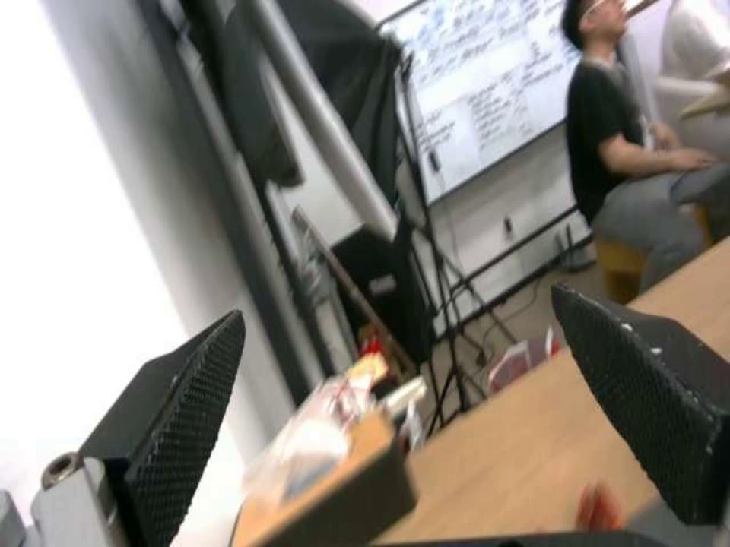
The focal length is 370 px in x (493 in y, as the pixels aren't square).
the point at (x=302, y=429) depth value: 450 mm
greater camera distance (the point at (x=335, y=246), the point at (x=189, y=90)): The point at (x=335, y=246)
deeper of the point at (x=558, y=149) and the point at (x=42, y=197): The point at (x=558, y=149)
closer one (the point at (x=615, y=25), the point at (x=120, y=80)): The point at (x=120, y=80)
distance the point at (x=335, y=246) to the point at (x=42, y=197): 1985 mm
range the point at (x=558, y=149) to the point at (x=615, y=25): 1062 mm
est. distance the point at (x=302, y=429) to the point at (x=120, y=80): 487 mm
